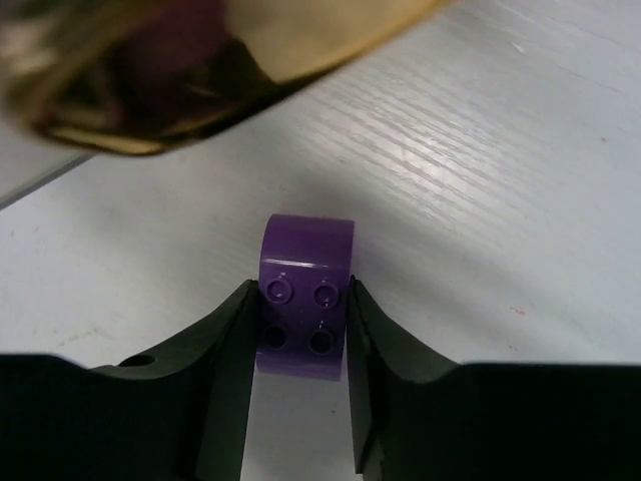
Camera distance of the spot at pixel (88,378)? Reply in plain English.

The spot at pixel (88,378) lies at roughly 4.1 cm from the camera.

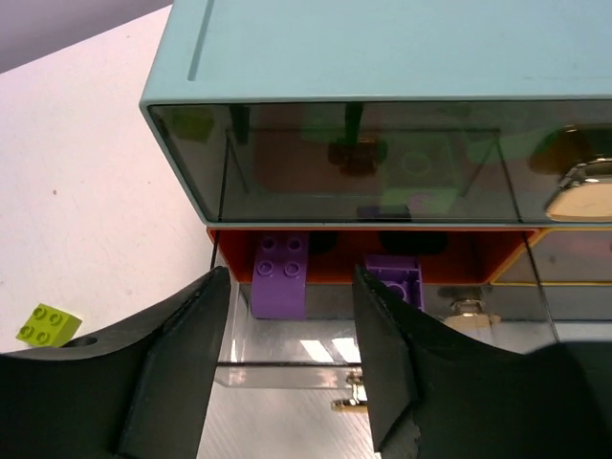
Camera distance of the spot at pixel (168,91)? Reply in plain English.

The spot at pixel (168,91) lies at roughly 11.5 cm from the camera.

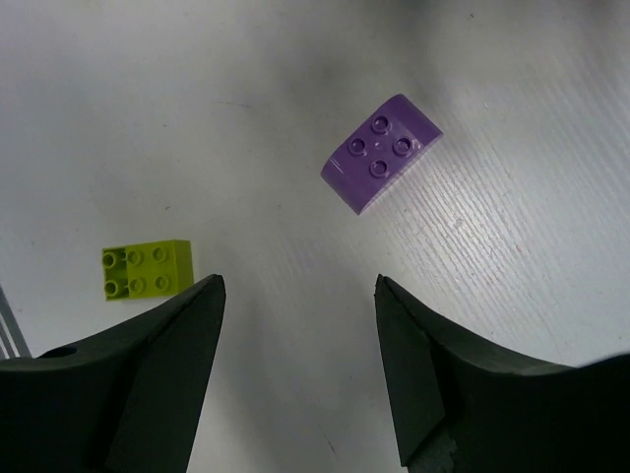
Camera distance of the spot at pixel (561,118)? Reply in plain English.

The spot at pixel (561,118) lies at roughly 20.0 cm from the camera.

